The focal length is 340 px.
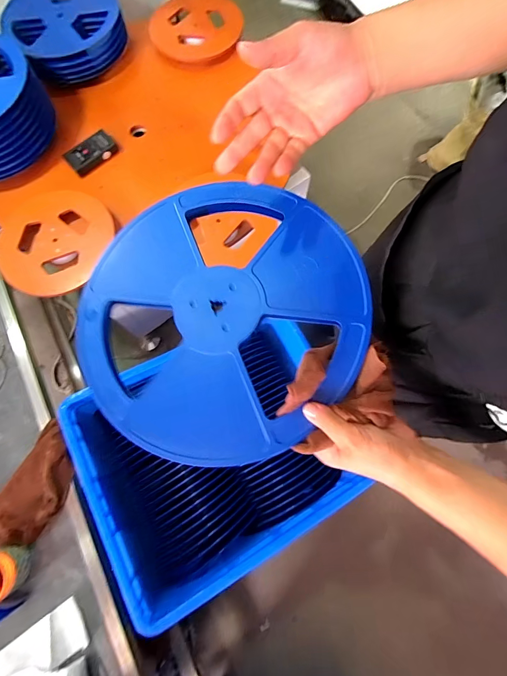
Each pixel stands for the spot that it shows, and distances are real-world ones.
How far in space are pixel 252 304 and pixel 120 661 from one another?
29.90 inches

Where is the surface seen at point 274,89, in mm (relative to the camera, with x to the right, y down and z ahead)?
(19, -231, 306)

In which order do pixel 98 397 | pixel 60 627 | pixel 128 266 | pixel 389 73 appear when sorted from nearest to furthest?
pixel 389 73 < pixel 98 397 < pixel 128 266 < pixel 60 627

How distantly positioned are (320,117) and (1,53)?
3.142 feet

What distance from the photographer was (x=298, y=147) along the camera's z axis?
32.2cm

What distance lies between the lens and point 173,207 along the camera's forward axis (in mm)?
416

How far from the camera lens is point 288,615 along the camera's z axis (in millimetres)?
1104

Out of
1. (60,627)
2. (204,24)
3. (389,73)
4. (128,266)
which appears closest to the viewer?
(389,73)

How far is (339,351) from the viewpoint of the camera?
35.9 cm

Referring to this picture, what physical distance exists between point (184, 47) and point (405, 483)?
1.214m

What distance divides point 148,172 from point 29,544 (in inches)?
35.10

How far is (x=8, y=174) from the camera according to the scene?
2.806 ft

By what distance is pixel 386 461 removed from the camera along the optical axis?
320mm

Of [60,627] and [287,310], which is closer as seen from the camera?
[287,310]

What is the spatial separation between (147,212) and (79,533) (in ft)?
2.209

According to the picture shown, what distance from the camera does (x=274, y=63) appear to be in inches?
10.73

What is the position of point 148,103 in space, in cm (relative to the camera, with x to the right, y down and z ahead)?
(-30.8, -69.3, 96.3)

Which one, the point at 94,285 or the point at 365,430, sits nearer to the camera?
the point at 365,430

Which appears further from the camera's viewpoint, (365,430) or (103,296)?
(103,296)

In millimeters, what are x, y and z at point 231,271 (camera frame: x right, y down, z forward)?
(-25, -78, 386)

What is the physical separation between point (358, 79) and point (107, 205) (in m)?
0.721

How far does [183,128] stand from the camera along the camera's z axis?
92.7 centimetres

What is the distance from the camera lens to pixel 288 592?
1.149 meters
